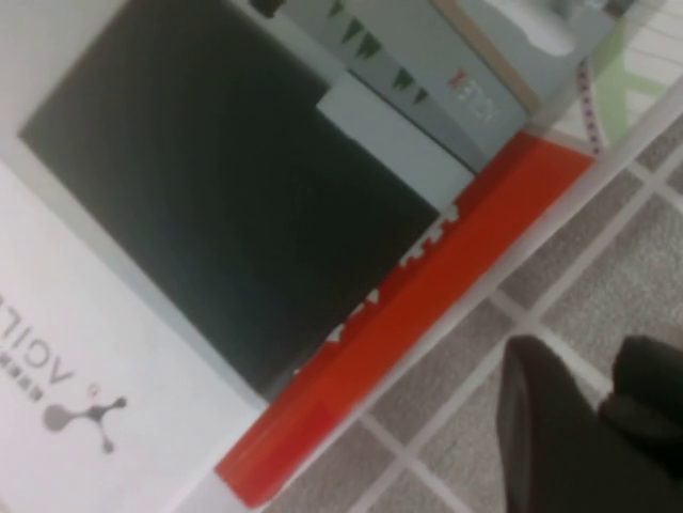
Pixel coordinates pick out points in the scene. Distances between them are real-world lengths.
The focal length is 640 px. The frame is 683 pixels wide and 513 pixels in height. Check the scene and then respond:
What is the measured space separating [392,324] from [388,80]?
47mm

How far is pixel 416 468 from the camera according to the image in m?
0.142

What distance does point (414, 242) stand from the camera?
12.4 centimetres

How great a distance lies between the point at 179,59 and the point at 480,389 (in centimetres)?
9.4

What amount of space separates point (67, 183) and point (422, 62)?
77 mm

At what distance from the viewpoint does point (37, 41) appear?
140mm

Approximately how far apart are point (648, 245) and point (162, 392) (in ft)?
0.344

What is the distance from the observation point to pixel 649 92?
4.85 inches

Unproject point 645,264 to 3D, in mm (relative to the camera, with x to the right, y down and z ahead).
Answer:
(65, 0, 136)

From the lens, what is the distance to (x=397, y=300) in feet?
0.411

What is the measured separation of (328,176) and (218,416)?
52mm

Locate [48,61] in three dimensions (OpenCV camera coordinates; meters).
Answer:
(-0.061, -0.043, 0.139)

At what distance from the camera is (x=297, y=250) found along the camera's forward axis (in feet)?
0.419

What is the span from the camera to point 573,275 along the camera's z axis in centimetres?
13.8

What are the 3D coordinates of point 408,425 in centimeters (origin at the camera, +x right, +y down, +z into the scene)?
(1.7, 3.6, 14.2)

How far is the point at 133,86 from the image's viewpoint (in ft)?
0.443

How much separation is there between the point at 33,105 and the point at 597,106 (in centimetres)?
11.5

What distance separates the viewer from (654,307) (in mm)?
135
